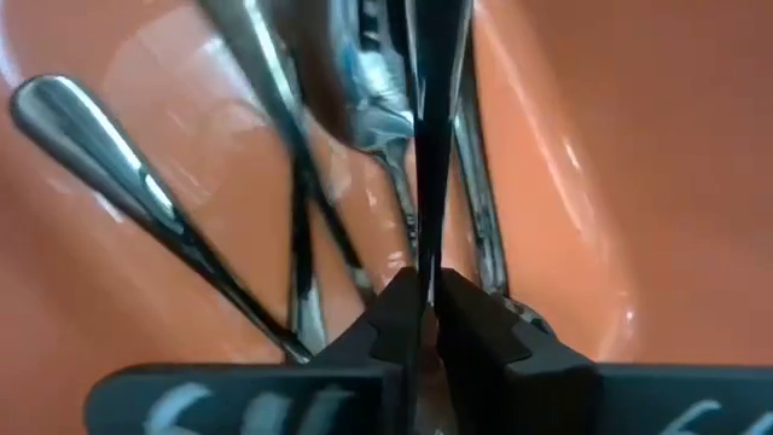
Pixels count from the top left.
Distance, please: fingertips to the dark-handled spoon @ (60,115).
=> approx 11.2 centimeters
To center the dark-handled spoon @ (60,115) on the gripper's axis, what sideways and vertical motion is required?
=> 10.1 centimeters to the left, 4.5 centimeters up
